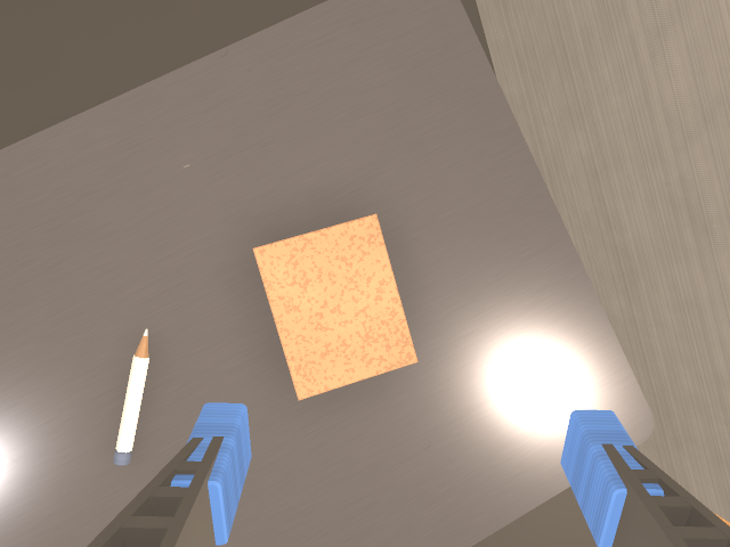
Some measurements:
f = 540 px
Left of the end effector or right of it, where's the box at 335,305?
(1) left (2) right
(1) left
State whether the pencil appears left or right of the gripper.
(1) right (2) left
(2) left
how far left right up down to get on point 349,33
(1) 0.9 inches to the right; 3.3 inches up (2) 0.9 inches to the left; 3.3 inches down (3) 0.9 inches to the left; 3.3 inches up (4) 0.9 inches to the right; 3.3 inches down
(3) 0.9 inches to the left; 3.3 inches up
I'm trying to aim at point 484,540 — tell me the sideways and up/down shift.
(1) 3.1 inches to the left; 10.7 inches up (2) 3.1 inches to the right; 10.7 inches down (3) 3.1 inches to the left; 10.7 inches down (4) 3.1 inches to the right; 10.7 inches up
(2) 3.1 inches to the right; 10.7 inches down
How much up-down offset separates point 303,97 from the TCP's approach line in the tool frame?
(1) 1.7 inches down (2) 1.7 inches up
(2) 1.7 inches up
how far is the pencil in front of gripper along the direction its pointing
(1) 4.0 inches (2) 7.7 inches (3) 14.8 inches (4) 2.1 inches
(2) 7.7 inches
